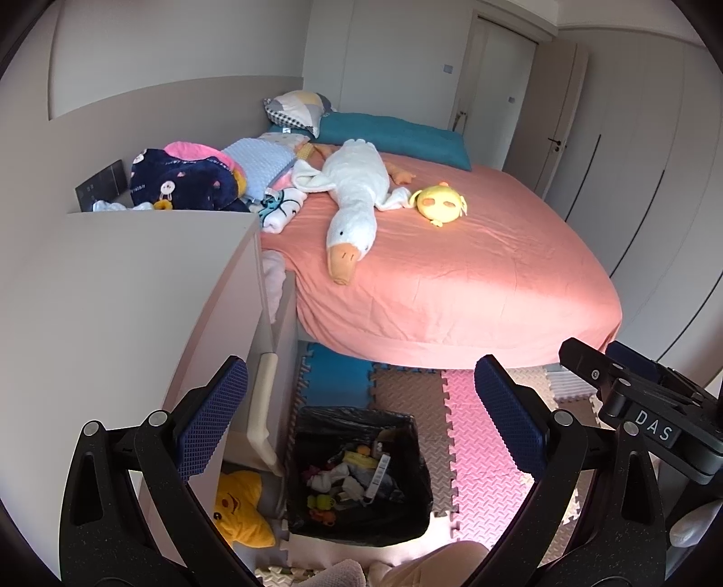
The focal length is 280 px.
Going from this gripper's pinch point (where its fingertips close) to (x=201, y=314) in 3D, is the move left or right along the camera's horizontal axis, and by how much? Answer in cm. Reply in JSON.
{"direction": "left", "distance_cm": 14.4}

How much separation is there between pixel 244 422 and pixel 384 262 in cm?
55.4

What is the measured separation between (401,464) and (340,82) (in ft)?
9.667

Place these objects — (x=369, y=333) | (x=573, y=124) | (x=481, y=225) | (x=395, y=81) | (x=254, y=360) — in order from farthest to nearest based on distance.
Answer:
(x=395, y=81)
(x=573, y=124)
(x=481, y=225)
(x=369, y=333)
(x=254, y=360)

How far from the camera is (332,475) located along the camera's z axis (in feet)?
2.194

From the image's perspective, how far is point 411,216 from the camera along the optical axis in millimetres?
1026

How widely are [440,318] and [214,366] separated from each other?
2.388 feet

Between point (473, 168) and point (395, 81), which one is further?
point (395, 81)

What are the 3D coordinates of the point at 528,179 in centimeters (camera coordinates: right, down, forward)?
(172.2, -112.5, 236.4)

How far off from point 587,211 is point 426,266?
1924 mm

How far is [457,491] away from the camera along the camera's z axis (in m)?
0.695

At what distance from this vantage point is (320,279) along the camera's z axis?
0.768 meters

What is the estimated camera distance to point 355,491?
64.1 centimetres

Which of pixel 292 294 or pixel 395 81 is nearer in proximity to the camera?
pixel 292 294

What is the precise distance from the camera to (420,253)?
0.848 metres

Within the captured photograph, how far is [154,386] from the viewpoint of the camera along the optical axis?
159 mm

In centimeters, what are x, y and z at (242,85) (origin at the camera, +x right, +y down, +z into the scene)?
(-60.4, -102.1, 103.4)

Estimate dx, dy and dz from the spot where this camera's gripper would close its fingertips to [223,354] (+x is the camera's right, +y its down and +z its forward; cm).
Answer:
(-15.8, 4.0, 15.1)

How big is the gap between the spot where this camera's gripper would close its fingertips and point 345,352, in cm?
85.1

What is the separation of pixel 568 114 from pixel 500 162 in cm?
209.1

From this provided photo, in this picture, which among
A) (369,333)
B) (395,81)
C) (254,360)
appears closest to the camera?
(254,360)

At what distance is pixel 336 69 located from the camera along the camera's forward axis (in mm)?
2079

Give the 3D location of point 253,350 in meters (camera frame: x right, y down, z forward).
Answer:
(-0.224, 0.127, 0.531)

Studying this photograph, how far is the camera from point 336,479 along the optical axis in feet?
2.176

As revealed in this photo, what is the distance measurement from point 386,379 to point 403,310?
0.330m

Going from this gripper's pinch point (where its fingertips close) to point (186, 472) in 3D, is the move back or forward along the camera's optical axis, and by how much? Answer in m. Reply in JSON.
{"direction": "back", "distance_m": 0.074}
